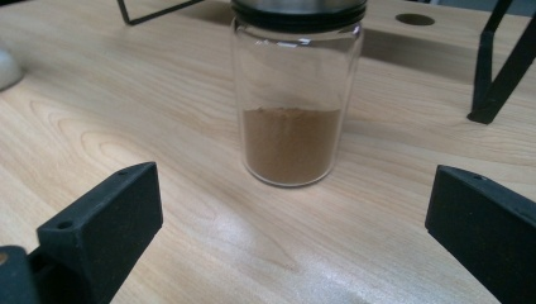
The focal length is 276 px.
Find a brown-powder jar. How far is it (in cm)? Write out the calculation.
Pixel: (293, 108)
Edge pixels: (235, 93), (349, 93)
Span in the image = 349 − 235 = 114 px
True span ≈ 4.4 cm
Distance from the camera = focal length × true span / span in the image = 276 × 4.4 / 114 = 10.7 cm
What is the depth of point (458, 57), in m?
0.221
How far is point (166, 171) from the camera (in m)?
0.138
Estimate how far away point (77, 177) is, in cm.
13.6
